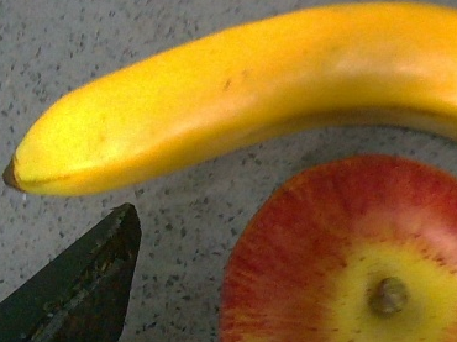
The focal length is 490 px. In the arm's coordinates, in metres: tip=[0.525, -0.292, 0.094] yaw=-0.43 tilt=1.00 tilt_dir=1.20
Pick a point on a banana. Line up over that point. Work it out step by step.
Banana: pixel (330, 83)
Spot straight below the gripper: (335, 212)
Gap right in the image ≈ -0.001 m
Gap up in the image ≈ 0.043 m
Image right, in the arm's axes = (cos(yaw), sin(yaw)) = (cos(-0.43), sin(-0.43)) = (0.909, -0.417)
Image up, in the arm's axes = (-sin(yaw), cos(yaw)) = (0.417, 0.909)
Move = gap right · image right + gap up · image up = -0.001 · (0.909, -0.417) + 0.043 · (0.417, 0.909) = (0.017, 0.040) m
New position = tip + move = (0.525, -0.292) + (0.017, 0.040) = (0.542, -0.252) m
Length of the move = √(0.017² + 0.040²) = 0.043 m
Lined up to begin with (within 0.02 m)? 0.043 ≥ 0.02, so no
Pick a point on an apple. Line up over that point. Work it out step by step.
Apple: pixel (379, 300)
Spot straight below the gripper: (335, 212)
Gap right in the image ≈ 0.008 m
Gap up in the image ≈ -0.017 m
Image right, in the arm's axes = (cos(yaw), sin(yaw)) = (cos(-0.43), sin(-0.43)) = (0.909, -0.417)
Image up, in the arm's axes = (-sin(yaw), cos(yaw)) = (0.417, 0.909)
Move = gap right · image right + gap up · image up = 0.008 · (0.909, -0.417) + (-0.017) · (0.417, 0.909) = (0.000, -0.019) m
New position = tip + move = (0.525, -0.292) + (0.000, -0.019) = (0.525, -0.311) m
Length of the move = √(0.000² + (-0.019)²) = 0.019 m
Lined up to begin with (within 0.02 m)? 0.019 < 0.02, so yes
